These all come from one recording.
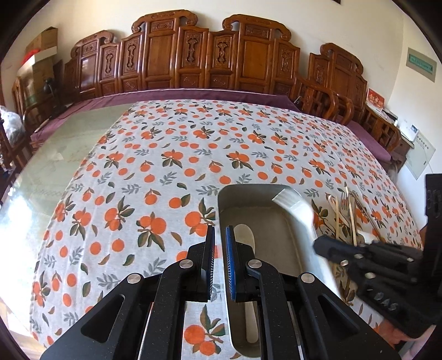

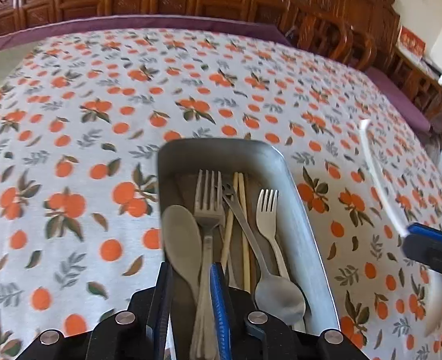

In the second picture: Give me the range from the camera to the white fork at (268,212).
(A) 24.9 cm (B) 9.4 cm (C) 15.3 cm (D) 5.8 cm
A
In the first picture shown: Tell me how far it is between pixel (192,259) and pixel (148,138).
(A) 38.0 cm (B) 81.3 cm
A
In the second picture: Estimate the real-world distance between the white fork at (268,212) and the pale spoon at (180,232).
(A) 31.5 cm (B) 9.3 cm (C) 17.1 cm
B
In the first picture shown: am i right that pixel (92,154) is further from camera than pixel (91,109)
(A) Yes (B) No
B
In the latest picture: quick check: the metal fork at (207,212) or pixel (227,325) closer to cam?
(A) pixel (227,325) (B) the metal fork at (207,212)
A
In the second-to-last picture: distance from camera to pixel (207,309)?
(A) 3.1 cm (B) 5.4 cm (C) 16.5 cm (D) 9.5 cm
C
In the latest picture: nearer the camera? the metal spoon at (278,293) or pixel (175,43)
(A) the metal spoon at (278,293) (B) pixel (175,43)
A
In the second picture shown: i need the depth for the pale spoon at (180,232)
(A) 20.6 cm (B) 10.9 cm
A
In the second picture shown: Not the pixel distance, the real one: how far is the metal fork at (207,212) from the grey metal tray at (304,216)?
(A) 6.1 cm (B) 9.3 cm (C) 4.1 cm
B
